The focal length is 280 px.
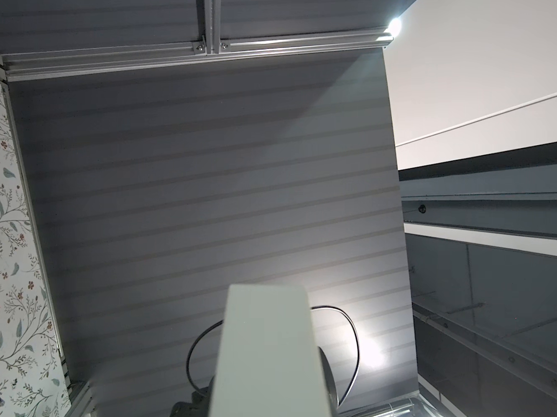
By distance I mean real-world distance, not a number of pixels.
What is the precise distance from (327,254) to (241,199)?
0.282 meters

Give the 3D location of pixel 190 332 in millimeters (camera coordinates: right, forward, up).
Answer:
(-235, 726, -309)

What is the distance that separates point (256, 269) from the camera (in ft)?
2.493

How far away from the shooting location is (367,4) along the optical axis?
26.45 inches

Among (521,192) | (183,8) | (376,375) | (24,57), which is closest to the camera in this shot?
(183,8)

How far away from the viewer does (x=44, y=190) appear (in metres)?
0.648

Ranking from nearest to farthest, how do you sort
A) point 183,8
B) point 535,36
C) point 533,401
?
point 183,8, point 535,36, point 533,401

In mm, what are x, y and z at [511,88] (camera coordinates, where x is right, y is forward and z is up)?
(1240, 1602, 596)

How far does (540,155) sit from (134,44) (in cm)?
224.0

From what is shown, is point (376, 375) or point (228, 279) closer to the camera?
point (228, 279)

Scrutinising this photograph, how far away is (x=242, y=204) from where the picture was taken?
74.9cm

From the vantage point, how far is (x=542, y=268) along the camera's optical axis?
2408 millimetres

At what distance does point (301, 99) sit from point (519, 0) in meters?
1.527

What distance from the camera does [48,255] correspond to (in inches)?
25.58

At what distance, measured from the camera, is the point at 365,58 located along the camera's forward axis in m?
0.817

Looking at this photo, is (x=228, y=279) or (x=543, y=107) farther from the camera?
(x=543, y=107)

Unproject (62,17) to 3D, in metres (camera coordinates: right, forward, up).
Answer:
(-0.416, 0.533, 0.341)

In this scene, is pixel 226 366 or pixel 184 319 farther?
pixel 184 319

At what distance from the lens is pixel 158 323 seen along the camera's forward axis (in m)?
0.707

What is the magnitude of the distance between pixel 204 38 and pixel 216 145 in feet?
0.757

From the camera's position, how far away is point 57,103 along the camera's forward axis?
0.654 meters

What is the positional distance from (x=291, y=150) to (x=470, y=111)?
5.265ft

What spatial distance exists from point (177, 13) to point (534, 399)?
3636mm
